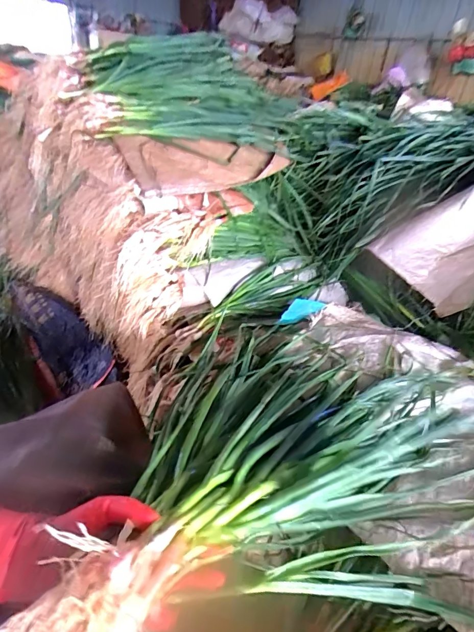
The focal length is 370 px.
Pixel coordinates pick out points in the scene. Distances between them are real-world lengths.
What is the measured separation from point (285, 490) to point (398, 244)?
0.717 metres

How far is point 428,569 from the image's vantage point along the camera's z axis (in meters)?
0.410

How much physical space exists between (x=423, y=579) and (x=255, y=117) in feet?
3.452

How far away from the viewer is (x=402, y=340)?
0.717 meters

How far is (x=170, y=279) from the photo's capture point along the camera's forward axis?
2.608 feet

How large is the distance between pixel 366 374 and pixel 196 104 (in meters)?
0.821

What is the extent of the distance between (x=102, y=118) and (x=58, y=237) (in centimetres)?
35.6

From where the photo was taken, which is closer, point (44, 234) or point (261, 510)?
point (261, 510)

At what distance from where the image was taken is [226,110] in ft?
3.278

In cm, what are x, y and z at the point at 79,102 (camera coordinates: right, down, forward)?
(-35.6, -48.3, 84.2)

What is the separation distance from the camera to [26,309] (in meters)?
1.066

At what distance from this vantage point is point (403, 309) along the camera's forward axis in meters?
0.994

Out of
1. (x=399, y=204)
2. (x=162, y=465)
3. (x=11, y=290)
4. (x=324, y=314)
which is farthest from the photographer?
(x=11, y=290)

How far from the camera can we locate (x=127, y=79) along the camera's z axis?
946mm

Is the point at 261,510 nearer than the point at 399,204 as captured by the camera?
Yes

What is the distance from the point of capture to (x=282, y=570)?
0.350 m

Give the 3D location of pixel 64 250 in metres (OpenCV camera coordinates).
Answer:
(-0.519, -0.195, 1.115)

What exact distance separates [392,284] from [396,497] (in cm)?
67.9

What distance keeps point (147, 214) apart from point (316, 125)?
2.180 feet

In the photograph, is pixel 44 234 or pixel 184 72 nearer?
pixel 184 72

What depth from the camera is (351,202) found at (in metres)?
1.007

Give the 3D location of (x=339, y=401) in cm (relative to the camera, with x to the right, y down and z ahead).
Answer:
(14.8, 12.3, 53.5)

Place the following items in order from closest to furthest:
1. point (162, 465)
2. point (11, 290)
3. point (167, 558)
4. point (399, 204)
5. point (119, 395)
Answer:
point (167, 558)
point (162, 465)
point (119, 395)
point (399, 204)
point (11, 290)
